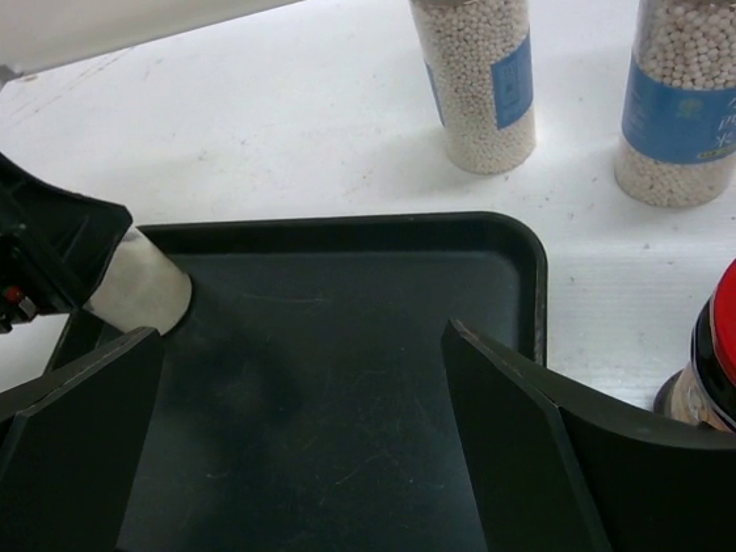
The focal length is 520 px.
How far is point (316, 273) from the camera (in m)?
0.362
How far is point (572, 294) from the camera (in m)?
0.289
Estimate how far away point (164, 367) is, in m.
0.371
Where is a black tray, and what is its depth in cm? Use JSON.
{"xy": [303, 454], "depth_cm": 30.0}
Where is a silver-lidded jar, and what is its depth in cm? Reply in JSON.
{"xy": [469, 0], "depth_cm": 24.4}
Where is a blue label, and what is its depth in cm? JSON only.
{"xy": [685, 126], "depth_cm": 24.2}
